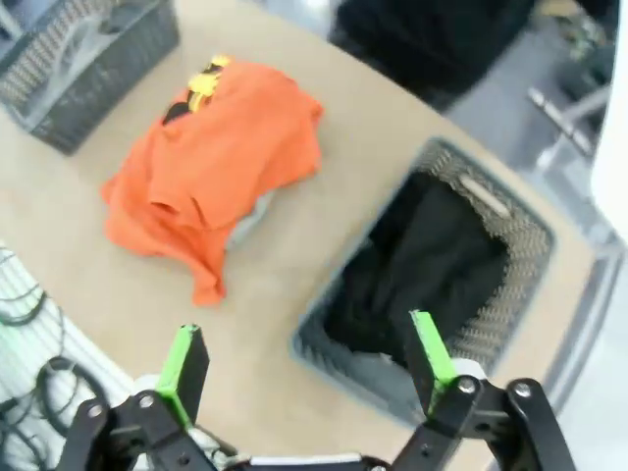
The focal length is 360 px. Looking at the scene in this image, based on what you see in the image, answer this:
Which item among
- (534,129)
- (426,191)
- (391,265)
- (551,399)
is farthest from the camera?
(534,129)

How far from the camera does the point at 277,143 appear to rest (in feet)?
1.444

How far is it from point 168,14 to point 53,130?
0.242 meters

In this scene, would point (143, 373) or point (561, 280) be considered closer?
point (143, 373)

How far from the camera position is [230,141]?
1.373 ft

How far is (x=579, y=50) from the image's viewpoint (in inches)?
65.17

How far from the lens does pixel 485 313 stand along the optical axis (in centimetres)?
44.6

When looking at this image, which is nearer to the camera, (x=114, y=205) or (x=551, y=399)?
(x=114, y=205)

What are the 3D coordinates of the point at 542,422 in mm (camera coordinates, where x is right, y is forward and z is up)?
(60, 72, -46)

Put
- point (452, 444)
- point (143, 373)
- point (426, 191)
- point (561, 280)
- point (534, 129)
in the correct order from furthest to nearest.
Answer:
1. point (534, 129)
2. point (561, 280)
3. point (143, 373)
4. point (426, 191)
5. point (452, 444)

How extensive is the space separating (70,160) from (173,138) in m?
0.231

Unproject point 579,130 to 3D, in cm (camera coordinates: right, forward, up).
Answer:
(153.0, 158.3, 67.1)

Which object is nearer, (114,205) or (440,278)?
(440,278)

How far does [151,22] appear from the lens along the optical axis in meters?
0.415

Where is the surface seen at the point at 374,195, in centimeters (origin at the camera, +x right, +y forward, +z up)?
(8.5, 50.1, 7.2)

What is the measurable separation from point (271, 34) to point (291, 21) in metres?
1.217

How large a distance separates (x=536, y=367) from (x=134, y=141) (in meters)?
0.733

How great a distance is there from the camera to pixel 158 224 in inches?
17.14

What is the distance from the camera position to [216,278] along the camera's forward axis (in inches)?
17.34

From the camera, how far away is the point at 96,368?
569 millimetres

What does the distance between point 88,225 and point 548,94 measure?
2189mm

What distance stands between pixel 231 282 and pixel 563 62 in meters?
2.416

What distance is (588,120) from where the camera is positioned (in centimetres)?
160.0
